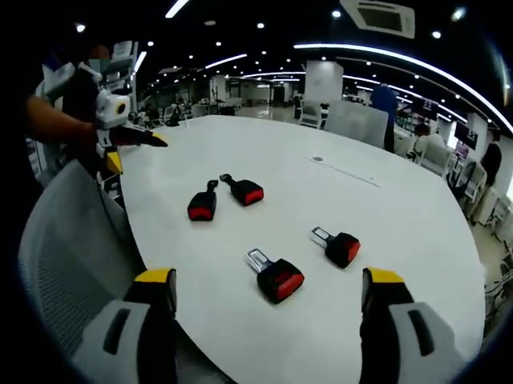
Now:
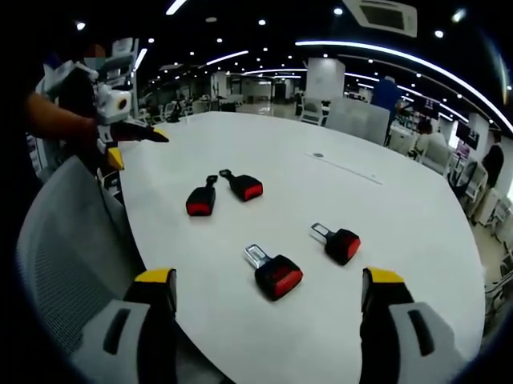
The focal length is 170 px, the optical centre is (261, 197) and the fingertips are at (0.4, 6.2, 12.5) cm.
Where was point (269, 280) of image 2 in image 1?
[271, 283]
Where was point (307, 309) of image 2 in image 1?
[308, 311]
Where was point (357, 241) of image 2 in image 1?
[357, 244]
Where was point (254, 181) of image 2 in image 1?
[255, 186]
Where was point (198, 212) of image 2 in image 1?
[199, 217]
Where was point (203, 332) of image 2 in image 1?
[204, 333]
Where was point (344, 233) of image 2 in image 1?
[344, 236]
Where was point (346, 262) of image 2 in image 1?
[347, 265]
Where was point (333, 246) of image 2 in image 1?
[333, 250]
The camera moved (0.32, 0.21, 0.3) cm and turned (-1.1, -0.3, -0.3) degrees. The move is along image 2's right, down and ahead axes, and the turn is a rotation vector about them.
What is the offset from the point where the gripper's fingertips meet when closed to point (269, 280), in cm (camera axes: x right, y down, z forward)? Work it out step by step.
In image 1: (271, 283)
Lens distortion: small
With the camera's turn undone = (271, 283) rotated by (1.1, 0.3, 0.3) degrees = (271, 279)
Shift in x = 271 - 269 = 2 px, too small to triangulate
Estimated depth ≈ 18.4 cm
Right of the camera ≈ 0.9 cm
Down from the camera ≈ 9.9 cm
Offset = (right, down, depth) - fingertips = (0.9, 9.9, 18.4) - (0.4, 6.2, 12.5) = (0.5, 3.7, 5.9) cm
Would closing now pinch that exact spot? no
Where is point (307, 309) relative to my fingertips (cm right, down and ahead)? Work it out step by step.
In image 1: (308, 311)
Lens distortion: too large to triangulate
Estimated depth ≈ 17.1 cm
Right of the camera ≈ 5.6 cm
Down from the camera ≈ 13.9 cm
Offset = (right, down, depth) - fingertips = (5.6, 13.9, 17.1) - (0.4, 6.2, 12.5) = (5.2, 7.7, 4.6) cm
Would closing now pinch that exact spot? no
